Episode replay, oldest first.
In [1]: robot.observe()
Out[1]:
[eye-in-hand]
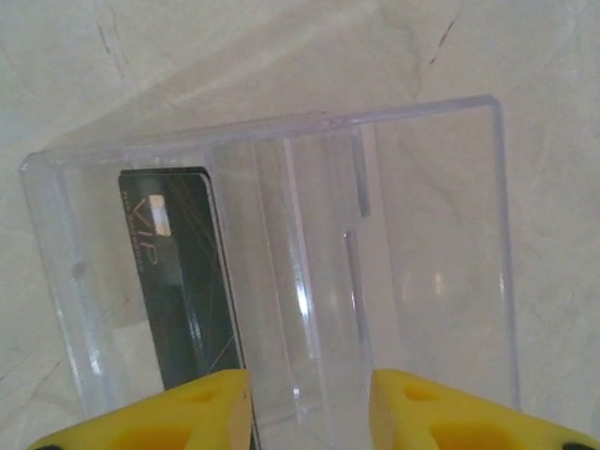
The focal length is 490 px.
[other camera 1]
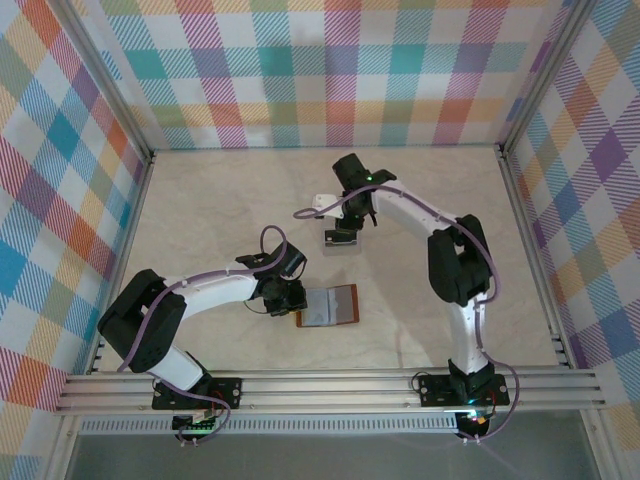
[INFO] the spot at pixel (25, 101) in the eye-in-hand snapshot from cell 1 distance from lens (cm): 14.1
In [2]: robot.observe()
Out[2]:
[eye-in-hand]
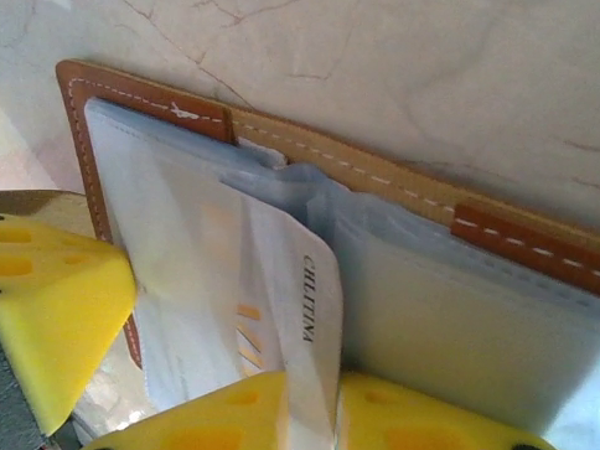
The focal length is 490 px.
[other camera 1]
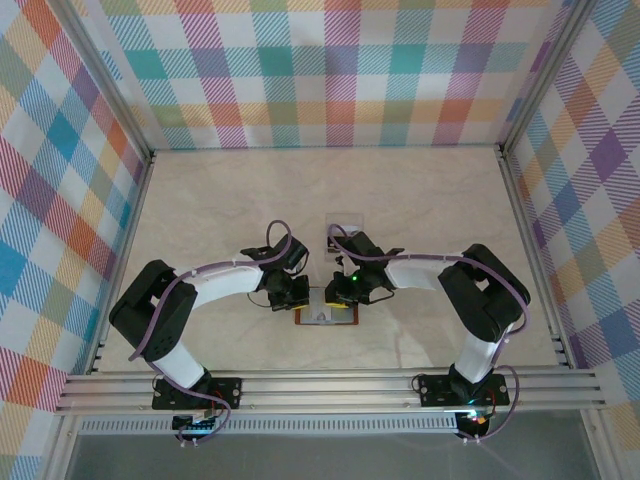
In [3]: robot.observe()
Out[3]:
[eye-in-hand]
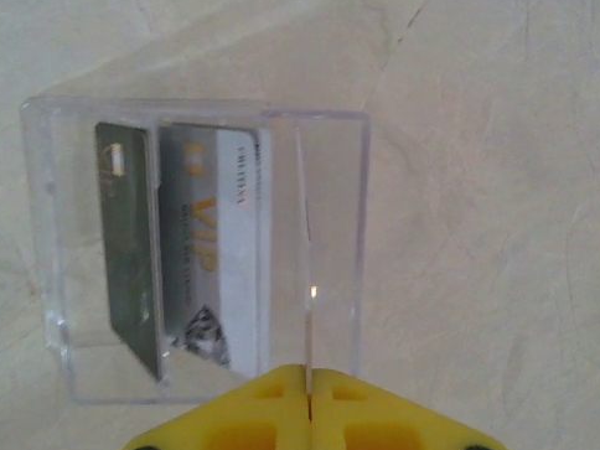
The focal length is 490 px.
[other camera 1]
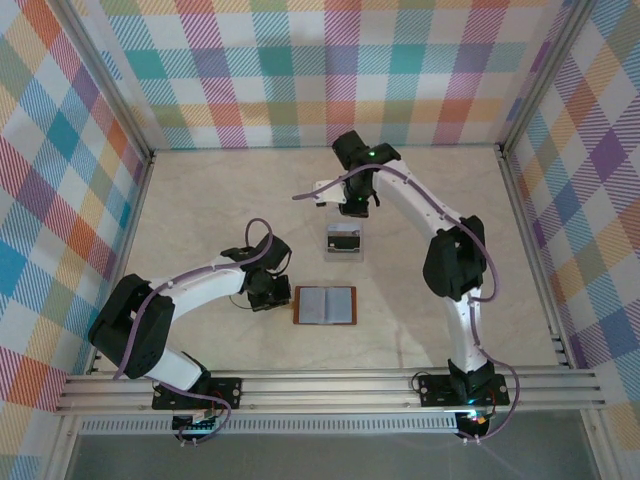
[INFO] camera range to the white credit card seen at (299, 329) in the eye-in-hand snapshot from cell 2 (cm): 8.3
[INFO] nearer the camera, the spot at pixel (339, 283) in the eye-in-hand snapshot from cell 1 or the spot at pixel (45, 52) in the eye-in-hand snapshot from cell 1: spot at pixel (45, 52) in the eye-in-hand snapshot from cell 1
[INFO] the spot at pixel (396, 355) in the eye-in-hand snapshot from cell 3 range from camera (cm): 25.3
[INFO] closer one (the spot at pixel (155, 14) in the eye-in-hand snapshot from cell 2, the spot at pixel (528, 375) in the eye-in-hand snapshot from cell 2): spot at pixel (528, 375) in the eye-in-hand snapshot from cell 2
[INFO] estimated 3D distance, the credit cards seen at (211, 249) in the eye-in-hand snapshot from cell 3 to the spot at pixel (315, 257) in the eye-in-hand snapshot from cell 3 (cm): 6.9
